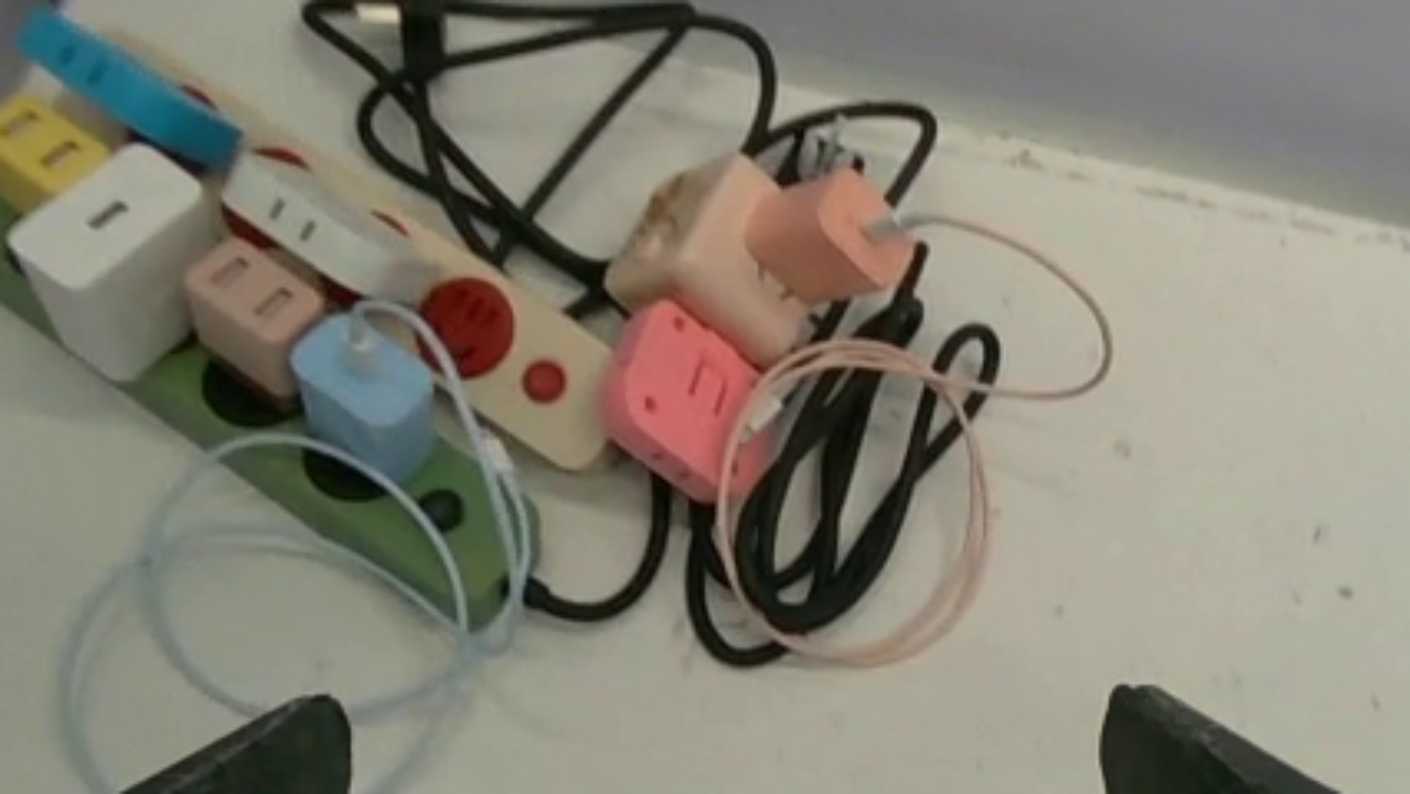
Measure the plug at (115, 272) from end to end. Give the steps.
Real span ≈ 6.0 cm
Endpoints: (51, 317), (211, 206)
Span in pixels = sqrt((211 - 51)^2 + (317 - 206)^2) = 195 px
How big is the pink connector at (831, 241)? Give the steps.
Real span ≈ 5.0 cm
Endpoints: (780, 190), (881, 290)
Span in pixels = sqrt((881 - 780)^2 + (290 - 190)^2) = 142 px
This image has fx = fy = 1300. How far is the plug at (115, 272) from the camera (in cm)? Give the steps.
Depth = focal length * real span / span in pixels = 1300 * 6.0 / 195 = 40.0 cm
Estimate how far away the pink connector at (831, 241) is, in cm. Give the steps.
Depth = focal length * real span / span in pixels = 1300 * 5.0 / 142 = 45.8 cm
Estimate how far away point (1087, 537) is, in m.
0.517
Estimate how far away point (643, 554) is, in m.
0.471
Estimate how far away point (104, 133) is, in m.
0.438
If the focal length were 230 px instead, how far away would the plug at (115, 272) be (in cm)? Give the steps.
Depth = focal length * real span / span in pixels = 230 * 6.0 / 195 = 7.1 cm
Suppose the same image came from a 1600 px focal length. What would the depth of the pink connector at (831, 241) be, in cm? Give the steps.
Depth = focal length * real span / span in pixels = 1600 * 5.0 / 142 = 56.3 cm
